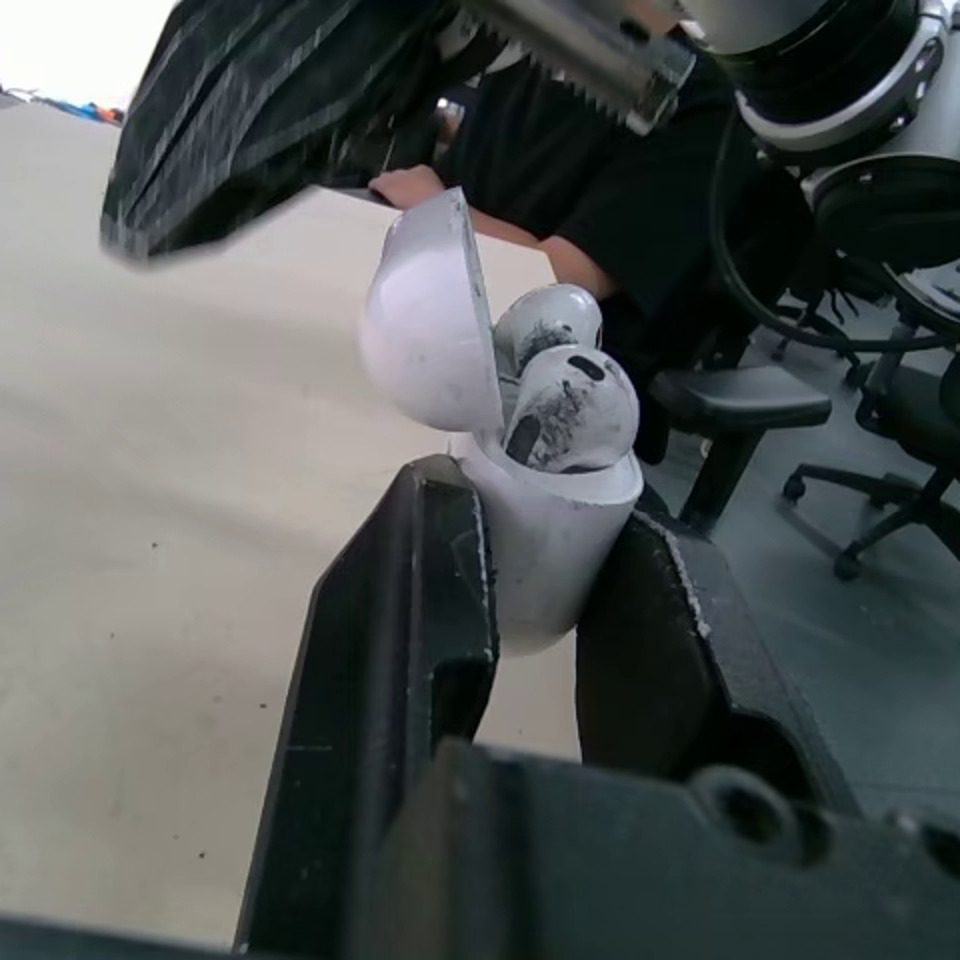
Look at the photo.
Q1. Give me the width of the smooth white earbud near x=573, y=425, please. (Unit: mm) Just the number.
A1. 12

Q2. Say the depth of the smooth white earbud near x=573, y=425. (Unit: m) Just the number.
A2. 0.077

